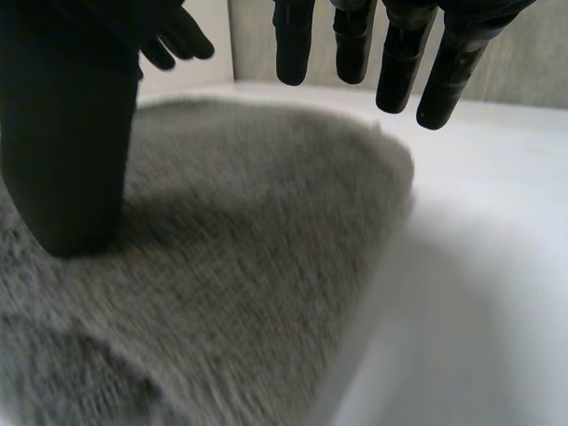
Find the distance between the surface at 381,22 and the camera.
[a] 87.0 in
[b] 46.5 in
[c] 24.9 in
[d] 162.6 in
[c] 24.9 in

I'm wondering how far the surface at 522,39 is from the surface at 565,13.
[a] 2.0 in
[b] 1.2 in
[a] 2.0 in

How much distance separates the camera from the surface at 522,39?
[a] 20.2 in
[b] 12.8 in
[a] 20.2 in

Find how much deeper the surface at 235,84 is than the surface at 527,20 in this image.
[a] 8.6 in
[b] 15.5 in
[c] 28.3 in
[b] 15.5 in

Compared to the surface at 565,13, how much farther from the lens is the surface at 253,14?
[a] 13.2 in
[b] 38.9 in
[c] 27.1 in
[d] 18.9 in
[a] 13.2 in

